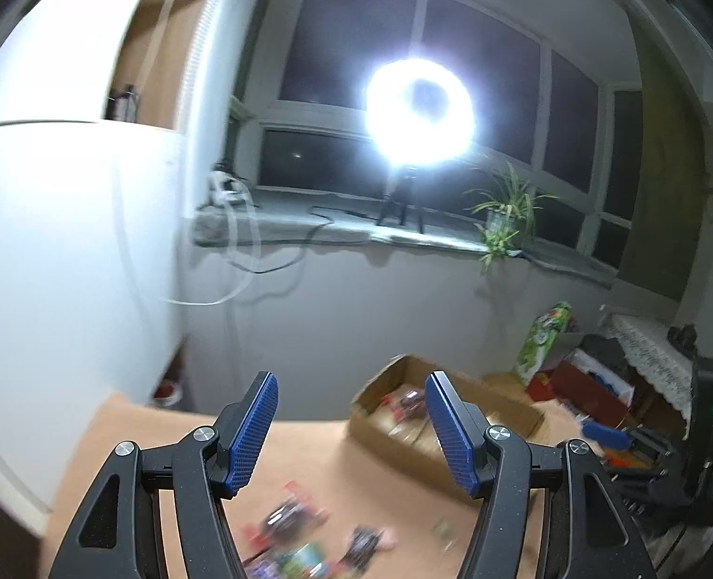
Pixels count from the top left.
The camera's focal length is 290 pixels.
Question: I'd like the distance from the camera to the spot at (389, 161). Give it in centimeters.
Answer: 135.7

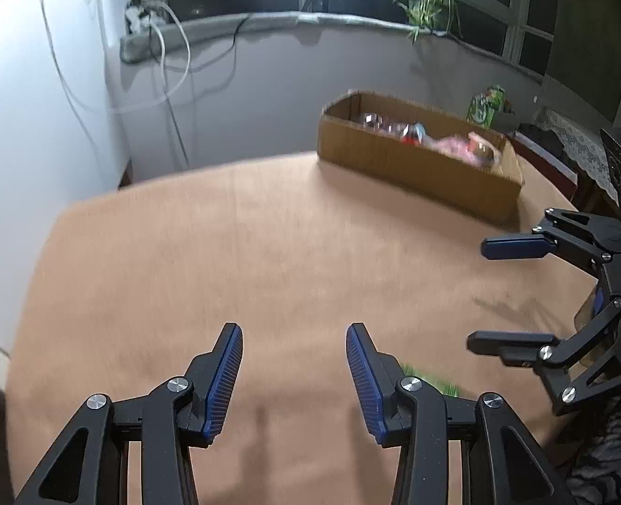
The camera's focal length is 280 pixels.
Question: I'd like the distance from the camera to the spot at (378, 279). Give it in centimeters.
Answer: 23.1

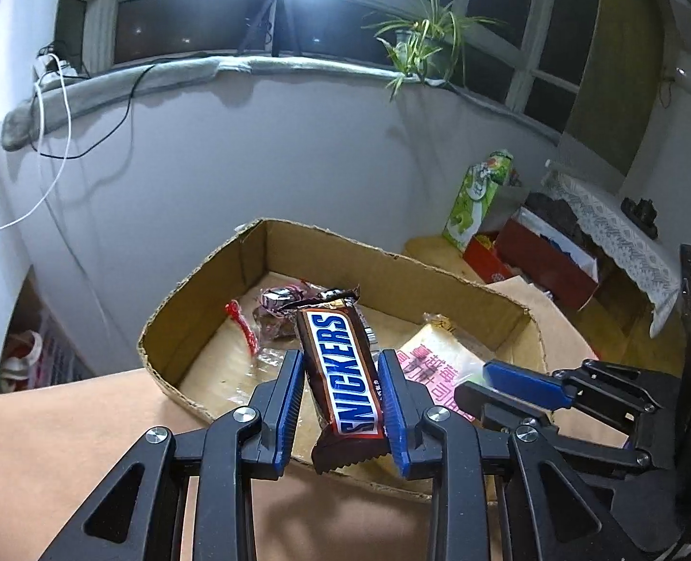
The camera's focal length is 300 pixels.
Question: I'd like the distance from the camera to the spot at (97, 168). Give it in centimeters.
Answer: 35.3

